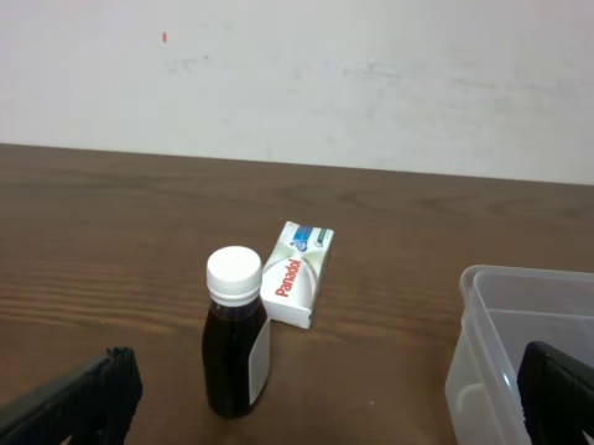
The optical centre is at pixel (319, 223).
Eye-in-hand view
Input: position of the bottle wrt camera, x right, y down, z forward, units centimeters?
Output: (-4.7, 6.5, 22.4)
